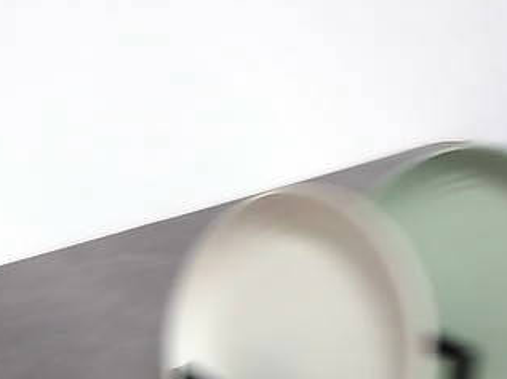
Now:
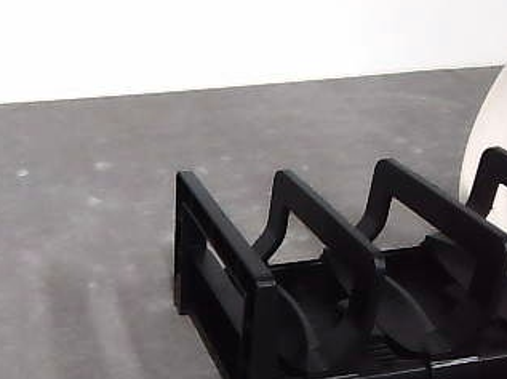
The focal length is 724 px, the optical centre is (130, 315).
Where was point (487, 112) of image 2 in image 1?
[177, 324]
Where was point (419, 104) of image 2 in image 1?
[145, 265]
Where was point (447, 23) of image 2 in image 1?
[156, 184]
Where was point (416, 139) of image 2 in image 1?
[145, 307]
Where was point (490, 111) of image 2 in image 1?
[179, 322]
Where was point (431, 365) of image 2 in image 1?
out of view
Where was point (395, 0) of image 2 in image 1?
[109, 175]
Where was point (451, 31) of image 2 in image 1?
[161, 189]
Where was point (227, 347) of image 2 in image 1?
out of view
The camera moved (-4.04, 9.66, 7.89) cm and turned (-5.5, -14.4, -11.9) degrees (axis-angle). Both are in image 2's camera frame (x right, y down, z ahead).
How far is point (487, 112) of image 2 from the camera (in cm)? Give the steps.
Same point in image 1: (177, 324)
Lens distortion: small
Without the rotation = (177, 324) rotated by (5.5, 14.4, 11.9) degrees = (370, 283)
Parallax in y = 283 - 112 = 171 px
Pixels from centre = 283 - 315 = -32 px
Depth = (focal length × move down - pixels from centre × move ahead) / parallax = (724 × 9.66 - (-32) × 7.89) / 171 = (6993.84 - (-252.48)) / 171 = 7246.32 / 171 = 42.4 cm
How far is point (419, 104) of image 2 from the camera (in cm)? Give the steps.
Same point in image 1: (145, 265)
Lens distortion: small
Without the rotation = (145, 265) rotated by (5.5, 14.4, 11.9) degrees = (350, 215)
Parallax in y = 215 - 104 = 111 px
Pixels from centre = 215 - 315 = -100 px
Depth = (focal length × move down - pixels from centre × move ahead) / parallax = (724 × 9.66 - (-100) × 7.89) / 111 = (6993.84 - (-789)) / 111 = 7782.84 / 111 = 70.1 cm
